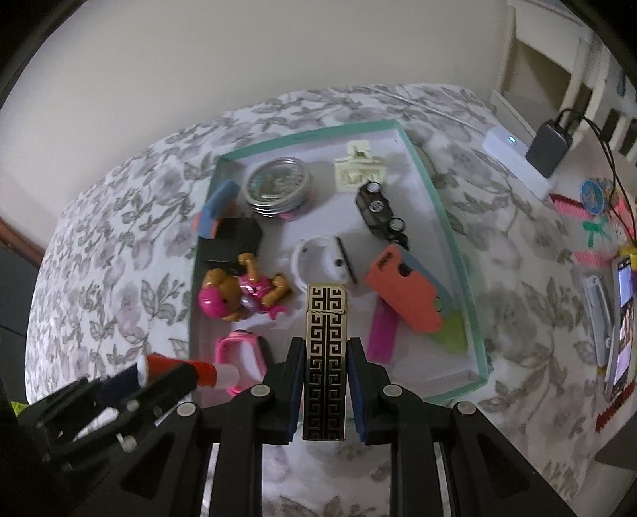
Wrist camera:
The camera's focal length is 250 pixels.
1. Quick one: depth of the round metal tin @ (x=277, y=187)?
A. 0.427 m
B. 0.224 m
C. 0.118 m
B
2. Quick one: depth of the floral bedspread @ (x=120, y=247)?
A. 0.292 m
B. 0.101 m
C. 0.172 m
A
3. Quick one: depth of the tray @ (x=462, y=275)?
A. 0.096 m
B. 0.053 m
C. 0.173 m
C
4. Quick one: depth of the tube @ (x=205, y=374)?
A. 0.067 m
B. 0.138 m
B
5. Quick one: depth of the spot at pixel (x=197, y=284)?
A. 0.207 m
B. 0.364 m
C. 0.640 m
A
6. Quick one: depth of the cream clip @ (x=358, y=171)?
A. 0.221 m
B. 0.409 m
A
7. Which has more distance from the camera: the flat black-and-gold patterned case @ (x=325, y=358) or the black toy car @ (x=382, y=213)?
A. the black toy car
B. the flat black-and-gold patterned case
A
